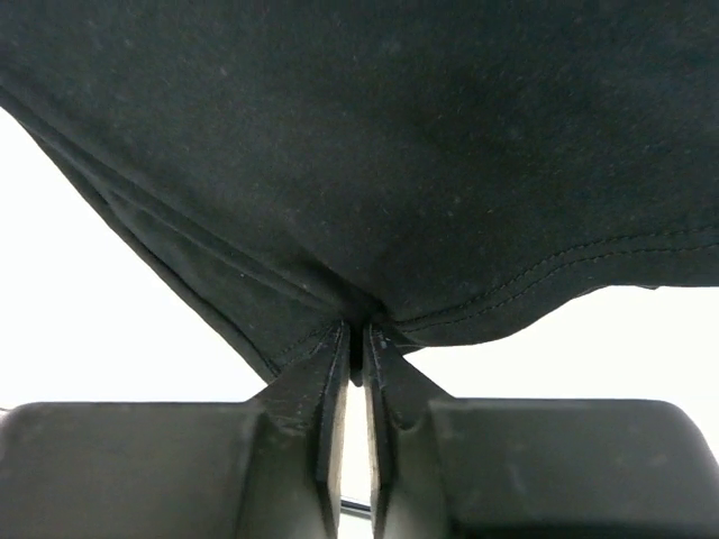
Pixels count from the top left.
The actual distance between the spot at (625,106) and the spot at (400,265) is close to 70 mm.
The actual distance between the spot at (478,99) and the spot at (375,228) is close to 44 mm.
The actual distance between the spot at (329,174) and the spot at (595,262) is close to 79 mm.
